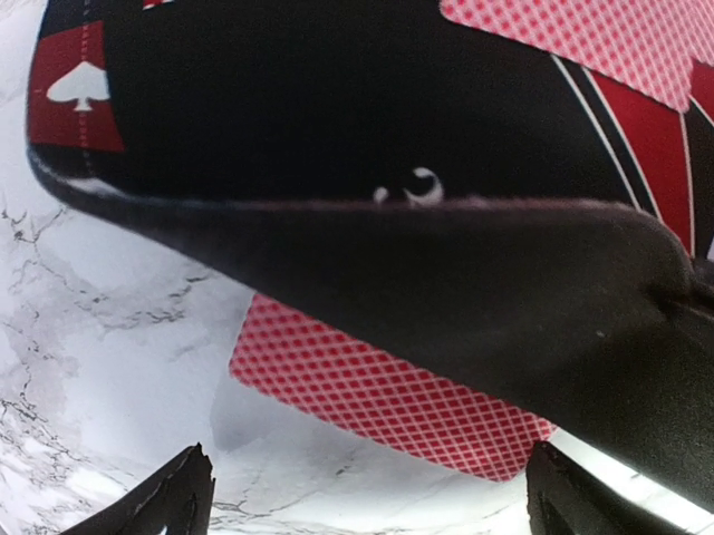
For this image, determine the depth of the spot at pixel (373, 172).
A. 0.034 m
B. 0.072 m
B
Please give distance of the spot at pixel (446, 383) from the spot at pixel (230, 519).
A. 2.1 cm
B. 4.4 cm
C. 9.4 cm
C
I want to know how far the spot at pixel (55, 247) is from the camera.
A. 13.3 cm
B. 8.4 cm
B
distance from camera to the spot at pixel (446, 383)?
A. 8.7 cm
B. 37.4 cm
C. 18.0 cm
A
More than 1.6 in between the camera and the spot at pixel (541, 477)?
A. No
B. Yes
B
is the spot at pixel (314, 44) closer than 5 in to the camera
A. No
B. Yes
B
